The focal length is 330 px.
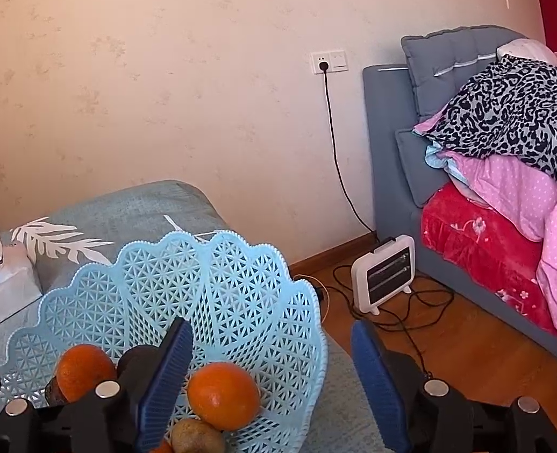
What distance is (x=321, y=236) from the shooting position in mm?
1508

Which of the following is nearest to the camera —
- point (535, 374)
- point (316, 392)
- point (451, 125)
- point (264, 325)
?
point (316, 392)

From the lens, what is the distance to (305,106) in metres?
1.263

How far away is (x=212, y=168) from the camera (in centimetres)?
118.7

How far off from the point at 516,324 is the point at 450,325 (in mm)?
268

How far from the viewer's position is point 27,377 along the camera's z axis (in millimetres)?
160

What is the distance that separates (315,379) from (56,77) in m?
1.175

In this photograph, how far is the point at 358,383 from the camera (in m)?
0.172

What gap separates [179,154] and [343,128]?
0.699m

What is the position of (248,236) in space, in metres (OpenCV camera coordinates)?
(-0.123, 0.042, 1.343)

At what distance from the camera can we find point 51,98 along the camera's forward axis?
0.849 metres

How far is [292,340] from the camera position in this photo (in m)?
0.166

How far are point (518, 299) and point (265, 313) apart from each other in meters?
1.086

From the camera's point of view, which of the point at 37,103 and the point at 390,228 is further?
the point at 390,228

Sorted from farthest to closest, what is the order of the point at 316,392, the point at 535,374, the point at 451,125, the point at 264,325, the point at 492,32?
the point at 492,32, the point at 451,125, the point at 535,374, the point at 264,325, the point at 316,392

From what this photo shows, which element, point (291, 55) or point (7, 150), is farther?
point (291, 55)

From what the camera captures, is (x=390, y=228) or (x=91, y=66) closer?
(x=91, y=66)

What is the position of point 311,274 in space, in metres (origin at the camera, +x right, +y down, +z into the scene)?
(0.152, 0.221, 1.532)

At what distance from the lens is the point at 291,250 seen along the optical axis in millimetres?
1459

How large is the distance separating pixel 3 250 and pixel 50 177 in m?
0.790

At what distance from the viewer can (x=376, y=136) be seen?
1385 millimetres

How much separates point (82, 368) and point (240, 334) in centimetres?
10.0

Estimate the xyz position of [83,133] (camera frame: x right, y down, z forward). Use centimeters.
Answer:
(-64.8, -32.0, 94.0)
